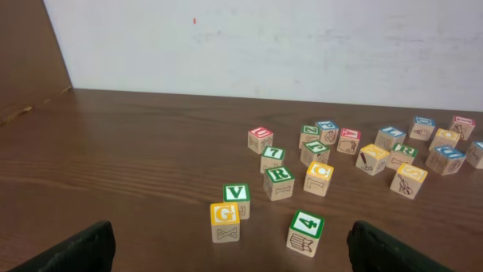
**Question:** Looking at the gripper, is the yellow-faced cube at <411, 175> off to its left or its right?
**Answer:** right

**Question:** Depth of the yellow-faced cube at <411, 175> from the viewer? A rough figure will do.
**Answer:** approx. 328 millimeters

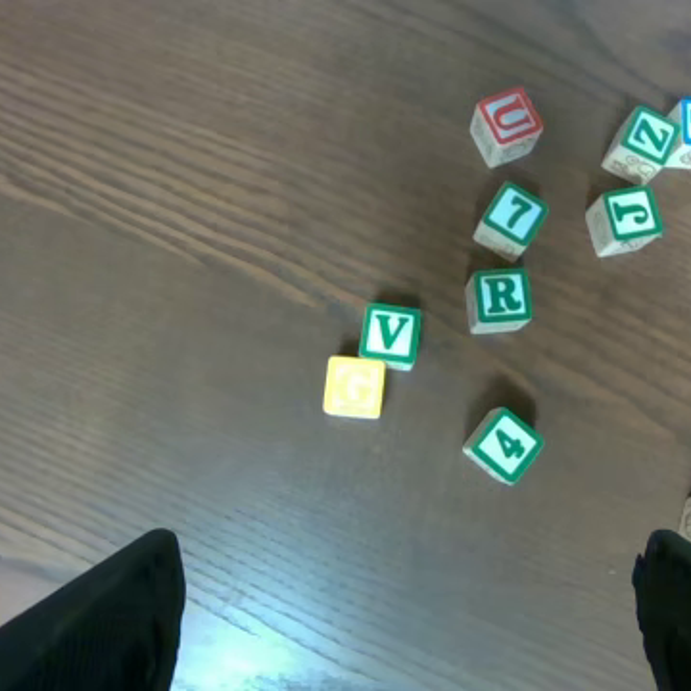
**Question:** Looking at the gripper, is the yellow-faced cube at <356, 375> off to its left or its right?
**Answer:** left

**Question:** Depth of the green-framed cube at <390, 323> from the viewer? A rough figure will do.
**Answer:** approx. 337 millimeters

